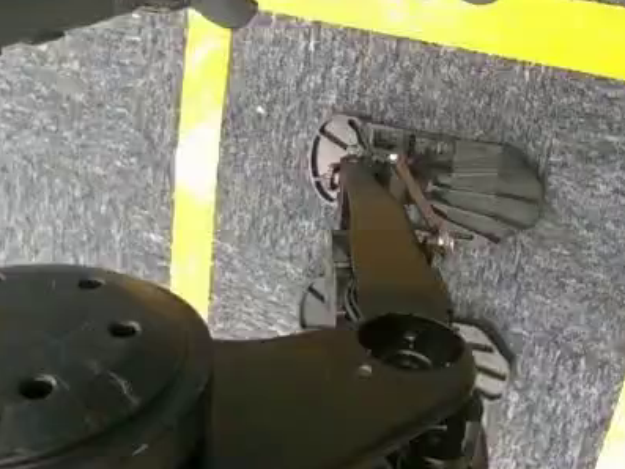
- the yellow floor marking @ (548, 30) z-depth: 59.7 cm
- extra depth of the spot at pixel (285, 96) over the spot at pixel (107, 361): 55.2 cm
